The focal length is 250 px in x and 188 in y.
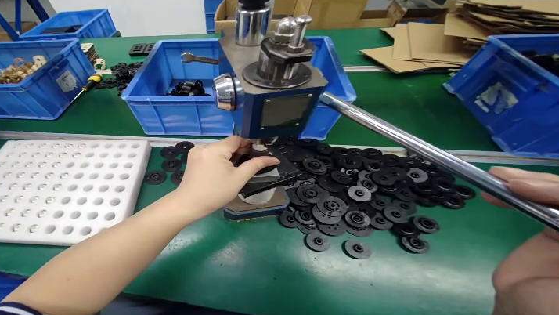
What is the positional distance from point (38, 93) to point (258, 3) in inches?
28.86

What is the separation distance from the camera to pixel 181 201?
0.801ft

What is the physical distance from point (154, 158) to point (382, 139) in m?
0.56

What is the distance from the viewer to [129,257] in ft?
0.74

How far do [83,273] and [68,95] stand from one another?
0.81 m

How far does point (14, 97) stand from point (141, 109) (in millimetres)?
424

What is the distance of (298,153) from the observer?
1.914 ft

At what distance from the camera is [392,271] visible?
48.3 centimetres

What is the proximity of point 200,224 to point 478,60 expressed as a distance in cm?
90.3

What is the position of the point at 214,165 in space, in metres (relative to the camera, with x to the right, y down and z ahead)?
(-0.069, 0.011, 0.258)

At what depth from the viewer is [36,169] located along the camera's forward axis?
1.419ft

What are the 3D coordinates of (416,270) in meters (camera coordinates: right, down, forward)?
(0.203, 0.238, 0.496)

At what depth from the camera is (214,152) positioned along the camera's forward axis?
10.23 inches

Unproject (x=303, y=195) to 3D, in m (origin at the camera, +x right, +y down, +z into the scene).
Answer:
(0.041, 0.096, 0.520)

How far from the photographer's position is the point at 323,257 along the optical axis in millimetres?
469

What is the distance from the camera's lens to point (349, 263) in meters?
0.47

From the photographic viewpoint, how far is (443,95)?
3.037 feet

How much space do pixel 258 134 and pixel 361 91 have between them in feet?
2.36
